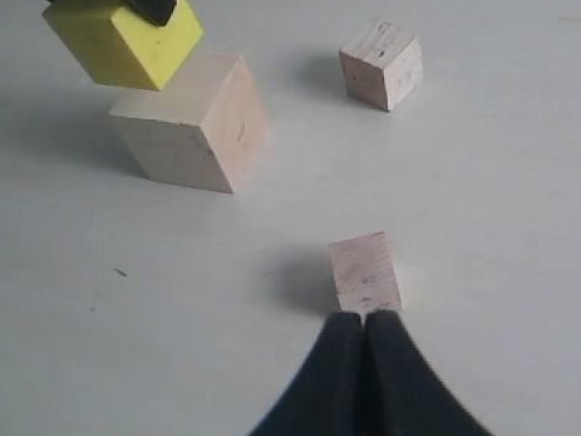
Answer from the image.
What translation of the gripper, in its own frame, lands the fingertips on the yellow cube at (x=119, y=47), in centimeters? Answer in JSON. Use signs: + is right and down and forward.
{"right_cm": -14.0, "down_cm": -2.1, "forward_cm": 28.1}
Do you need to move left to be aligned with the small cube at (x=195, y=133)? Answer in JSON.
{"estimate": true}
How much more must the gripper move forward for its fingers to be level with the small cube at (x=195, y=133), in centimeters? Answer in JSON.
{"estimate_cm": 33.2}
